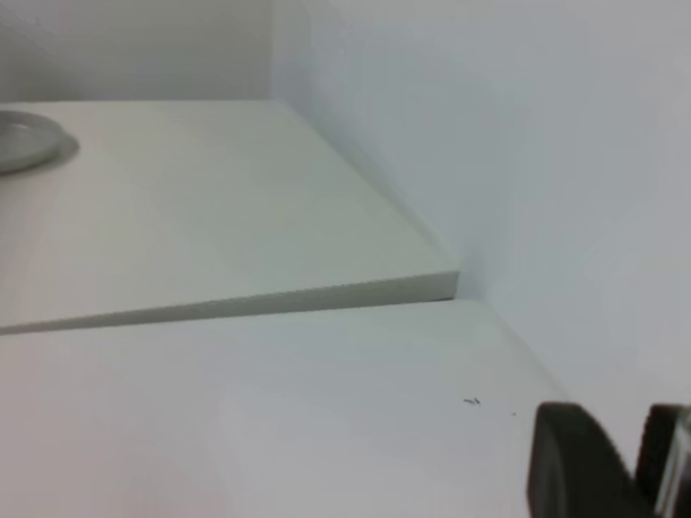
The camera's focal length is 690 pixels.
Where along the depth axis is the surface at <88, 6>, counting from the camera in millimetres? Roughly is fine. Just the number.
1042
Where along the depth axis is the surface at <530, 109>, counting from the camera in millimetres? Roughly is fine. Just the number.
538
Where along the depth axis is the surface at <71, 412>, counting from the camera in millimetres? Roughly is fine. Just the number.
436
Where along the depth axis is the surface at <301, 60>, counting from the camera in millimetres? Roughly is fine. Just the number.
995
